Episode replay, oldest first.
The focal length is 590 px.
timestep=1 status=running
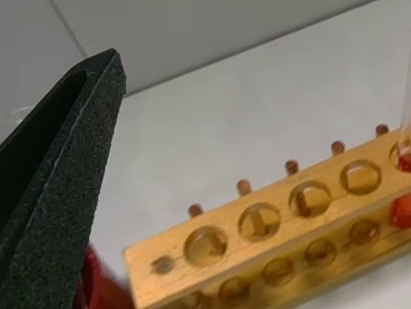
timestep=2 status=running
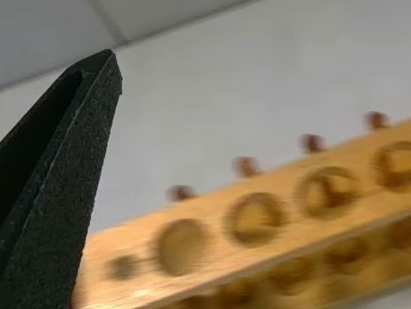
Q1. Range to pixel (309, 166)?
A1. 22.6 cm

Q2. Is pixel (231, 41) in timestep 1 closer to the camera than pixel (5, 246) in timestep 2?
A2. nope

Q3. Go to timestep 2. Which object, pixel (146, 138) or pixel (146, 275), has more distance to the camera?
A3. pixel (146, 138)

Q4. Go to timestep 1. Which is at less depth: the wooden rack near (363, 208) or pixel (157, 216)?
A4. the wooden rack near (363, 208)

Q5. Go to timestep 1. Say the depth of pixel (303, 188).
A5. 31.6 cm

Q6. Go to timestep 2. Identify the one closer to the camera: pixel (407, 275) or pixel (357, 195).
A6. pixel (357, 195)

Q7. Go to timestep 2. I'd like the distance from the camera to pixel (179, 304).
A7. 29.7 cm

